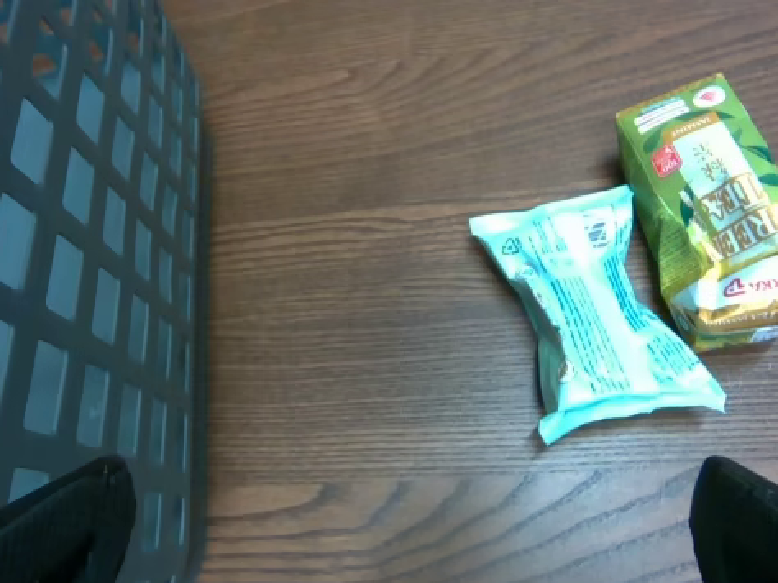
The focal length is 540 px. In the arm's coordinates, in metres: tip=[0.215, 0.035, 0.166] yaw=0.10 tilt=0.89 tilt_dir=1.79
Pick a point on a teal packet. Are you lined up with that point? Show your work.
Teal packet: pixel (621, 370)
Spot straight below the gripper: (452, 519)
Offset right in the image ≈ 0.080 m
Offset up in the image ≈ 0.061 m
Image right, in the arm's axes = (cos(yaw), sin(yaw)) = (cos(0.10), sin(0.10)) = (0.995, 0.100)
Image up, in the arm's axes = (-sin(yaw), cos(yaw)) = (-0.100, 0.995)
Move = offset right · image right + offset up · image up = 0.080 · (0.995, 0.100) + 0.061 · (-0.100, 0.995) = (0.074, 0.069) m
New position = tip + move = (0.215, 0.035) + (0.074, 0.069) = (0.289, 0.104) m
Distance to move = √(0.074² + 0.069²) = 0.101 m
Lined up (within 0.02 m)? 0.101 ≥ 0.02, so no
